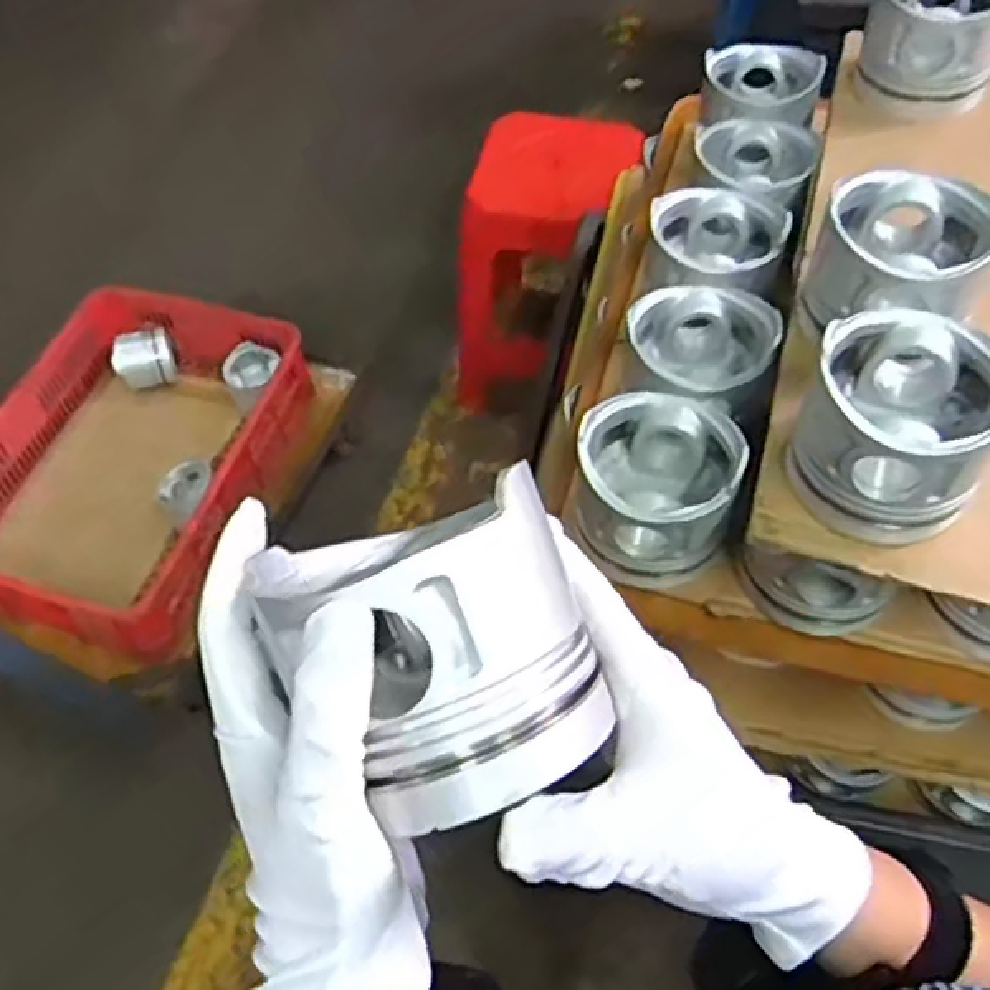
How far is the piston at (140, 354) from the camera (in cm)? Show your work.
Edges: (110, 367), (174, 349)
True size ≈ 11.8 cm
Size in the image = √((174 − 110)² + (367 − 349)²) = 66 px
Focal length ≈ 950 px
Depth = focal length × true size / size in the image = 950 × 11.8 / 66 = 169.8 cm
